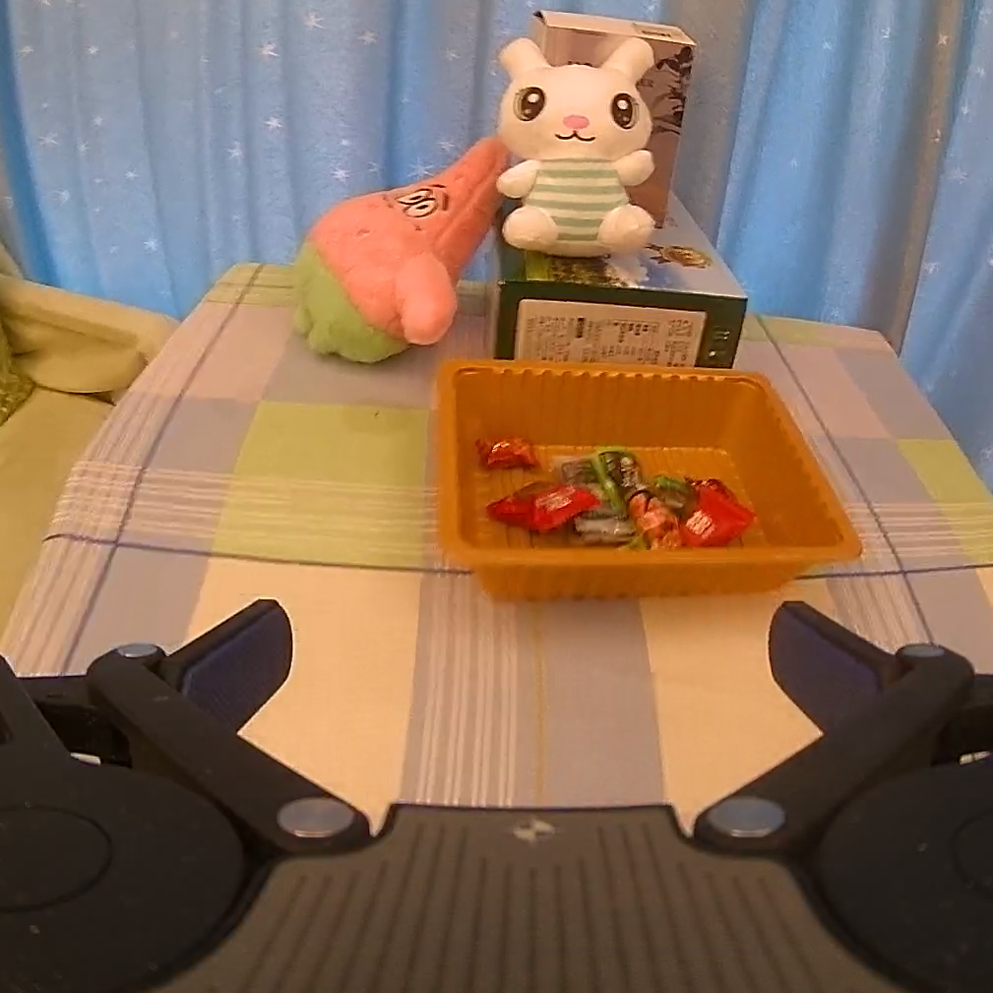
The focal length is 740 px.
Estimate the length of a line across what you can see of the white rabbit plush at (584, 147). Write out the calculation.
Actual size ≈ 11.2 cm
Opposite edges: (508, 147), (646, 147)
Size in pixels = 646 - 508 = 138 px
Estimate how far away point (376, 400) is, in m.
0.63
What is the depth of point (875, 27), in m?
0.69
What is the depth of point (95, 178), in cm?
107.1
